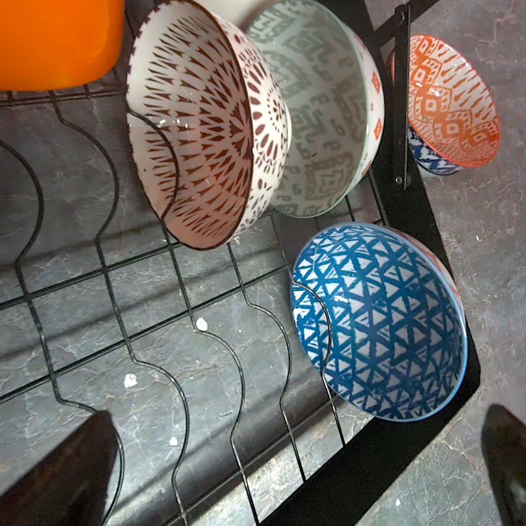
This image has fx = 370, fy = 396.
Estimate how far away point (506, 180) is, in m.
0.47
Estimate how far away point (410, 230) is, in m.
0.29
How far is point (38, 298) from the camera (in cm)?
19.7
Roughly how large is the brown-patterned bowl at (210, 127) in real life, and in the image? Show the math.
Real size ≈ 11.0 cm
Edge pixels: (157, 6), (247, 226)
Size in the image = √((247 − 157)² + (226 − 6)²) = 238 px
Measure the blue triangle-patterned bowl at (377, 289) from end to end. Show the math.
Real size ≈ 11.5 cm
Edge pixels: (357, 223), (401, 421)
Size in the image = √((401 − 357)² + (421 − 223)²) = 203 px
